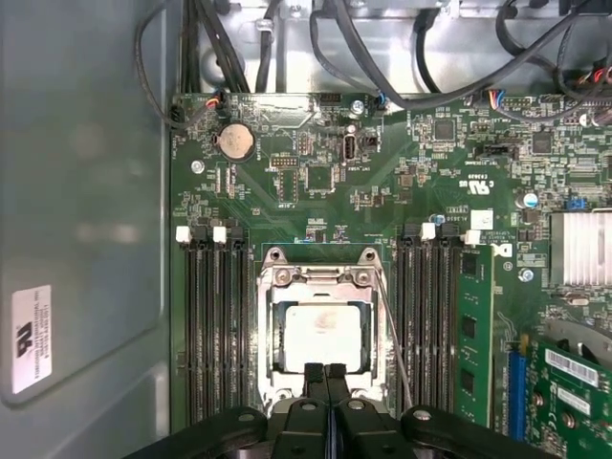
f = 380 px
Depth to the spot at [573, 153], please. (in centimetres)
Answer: 22.3
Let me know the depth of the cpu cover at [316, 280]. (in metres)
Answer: 0.218
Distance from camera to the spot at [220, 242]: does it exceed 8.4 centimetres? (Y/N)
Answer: Y
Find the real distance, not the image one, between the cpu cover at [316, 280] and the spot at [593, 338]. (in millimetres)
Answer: 134
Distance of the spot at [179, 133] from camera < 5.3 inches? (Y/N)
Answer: N
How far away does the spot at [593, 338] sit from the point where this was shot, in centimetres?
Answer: 16.9
